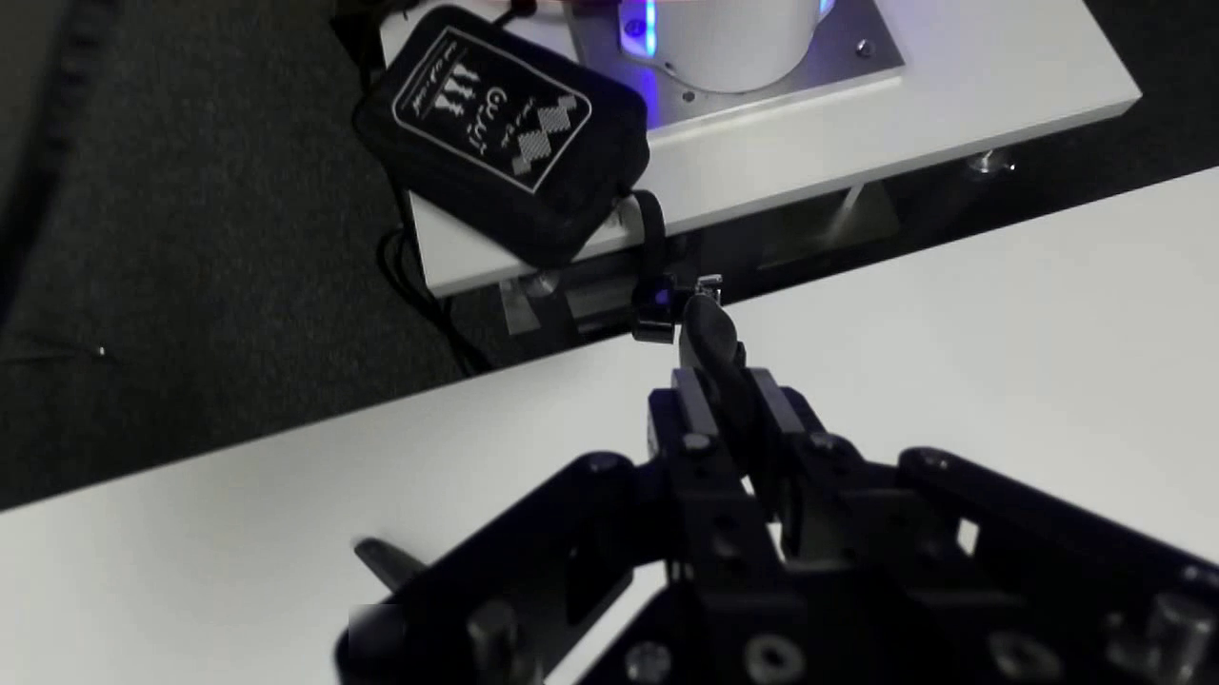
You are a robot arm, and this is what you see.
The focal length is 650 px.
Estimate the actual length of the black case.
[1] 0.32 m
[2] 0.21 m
2
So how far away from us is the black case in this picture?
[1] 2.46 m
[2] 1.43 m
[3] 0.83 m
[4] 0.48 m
4
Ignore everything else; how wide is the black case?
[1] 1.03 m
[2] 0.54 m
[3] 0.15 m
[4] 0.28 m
3
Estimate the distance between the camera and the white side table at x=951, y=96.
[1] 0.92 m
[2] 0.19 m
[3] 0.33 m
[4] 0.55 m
4
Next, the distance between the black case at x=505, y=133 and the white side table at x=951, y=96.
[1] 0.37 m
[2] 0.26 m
1
